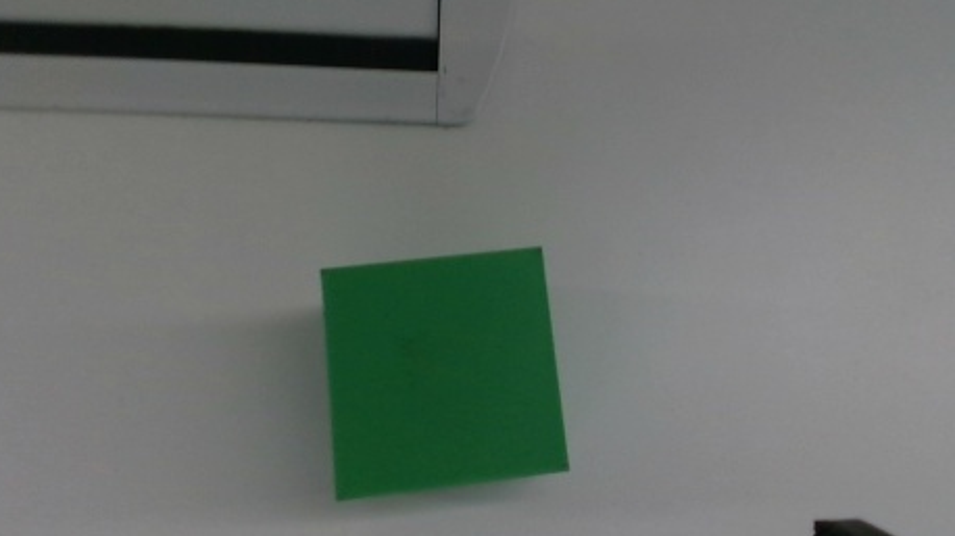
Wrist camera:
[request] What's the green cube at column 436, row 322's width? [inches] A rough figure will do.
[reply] I'd estimate 2 inches.
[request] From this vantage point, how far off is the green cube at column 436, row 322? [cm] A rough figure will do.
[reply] Estimated at 21 centimeters.
